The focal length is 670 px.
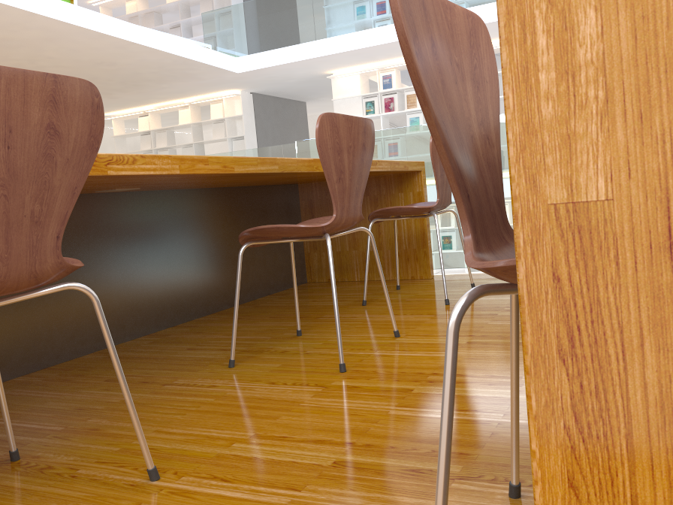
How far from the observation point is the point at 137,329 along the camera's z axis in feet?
8.30

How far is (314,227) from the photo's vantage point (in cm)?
182

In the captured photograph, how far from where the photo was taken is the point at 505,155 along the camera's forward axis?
11.0ft

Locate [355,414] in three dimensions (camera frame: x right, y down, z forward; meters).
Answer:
(0.04, 0.35, 1.43)

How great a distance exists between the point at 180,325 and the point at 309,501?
71.1 inches

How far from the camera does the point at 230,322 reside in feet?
8.86

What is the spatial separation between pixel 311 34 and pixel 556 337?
9162 millimetres

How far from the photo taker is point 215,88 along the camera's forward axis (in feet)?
34.1

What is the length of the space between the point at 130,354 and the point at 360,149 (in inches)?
41.2

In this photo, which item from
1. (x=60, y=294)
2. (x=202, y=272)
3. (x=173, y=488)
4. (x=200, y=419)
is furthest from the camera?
(x=202, y=272)

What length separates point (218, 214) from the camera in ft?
9.91

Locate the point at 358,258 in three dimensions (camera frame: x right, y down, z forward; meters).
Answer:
(0.12, 0.03, 3.59)

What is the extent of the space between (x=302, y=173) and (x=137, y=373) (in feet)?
2.90

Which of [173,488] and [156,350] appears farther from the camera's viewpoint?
[156,350]

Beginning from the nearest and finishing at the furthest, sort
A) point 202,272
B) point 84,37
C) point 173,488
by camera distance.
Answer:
1. point 173,488
2. point 202,272
3. point 84,37

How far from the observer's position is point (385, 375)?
5.61 ft

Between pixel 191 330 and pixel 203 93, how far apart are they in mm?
8813

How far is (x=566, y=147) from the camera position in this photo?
263 mm

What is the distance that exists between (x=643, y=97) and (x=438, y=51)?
50 centimetres

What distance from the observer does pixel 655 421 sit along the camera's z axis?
0.26 metres

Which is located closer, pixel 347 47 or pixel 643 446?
pixel 643 446

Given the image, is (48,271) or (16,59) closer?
(48,271)

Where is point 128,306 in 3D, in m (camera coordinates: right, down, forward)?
(-0.78, 0.20, 2.49)
